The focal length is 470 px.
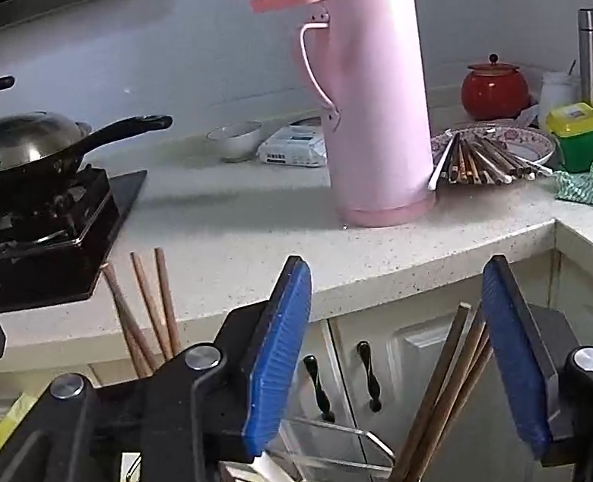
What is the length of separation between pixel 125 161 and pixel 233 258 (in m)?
0.560

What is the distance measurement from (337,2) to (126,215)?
495 millimetres

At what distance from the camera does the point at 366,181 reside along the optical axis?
54.1cm

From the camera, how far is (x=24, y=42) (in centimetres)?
85.0

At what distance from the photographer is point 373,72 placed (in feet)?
1.561

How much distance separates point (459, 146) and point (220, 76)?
549mm

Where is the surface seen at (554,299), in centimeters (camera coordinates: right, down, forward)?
(33.5, 9.0, 55.4)

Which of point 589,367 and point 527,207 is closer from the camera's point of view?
point 589,367

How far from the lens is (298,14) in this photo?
0.899 metres

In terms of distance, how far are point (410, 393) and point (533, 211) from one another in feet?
0.961

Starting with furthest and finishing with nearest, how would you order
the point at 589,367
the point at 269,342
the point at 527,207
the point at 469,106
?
1. the point at 469,106
2. the point at 527,207
3. the point at 269,342
4. the point at 589,367

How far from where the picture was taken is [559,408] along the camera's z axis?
0.224 ft

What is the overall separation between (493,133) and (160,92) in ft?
2.237

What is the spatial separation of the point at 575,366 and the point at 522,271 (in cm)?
50.7

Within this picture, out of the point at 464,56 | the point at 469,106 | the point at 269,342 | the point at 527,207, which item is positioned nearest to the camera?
the point at 269,342

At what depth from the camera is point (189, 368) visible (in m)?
0.085

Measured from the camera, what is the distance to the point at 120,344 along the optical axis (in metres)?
0.476

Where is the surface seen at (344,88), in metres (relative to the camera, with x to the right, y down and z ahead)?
(0.051, -0.166, 0.492)

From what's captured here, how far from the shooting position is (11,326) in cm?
50.1

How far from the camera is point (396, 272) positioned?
478 millimetres

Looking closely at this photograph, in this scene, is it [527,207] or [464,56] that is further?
[464,56]

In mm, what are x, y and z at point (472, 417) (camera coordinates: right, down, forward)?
(250, 279, 644)

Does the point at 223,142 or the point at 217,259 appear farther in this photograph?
the point at 223,142
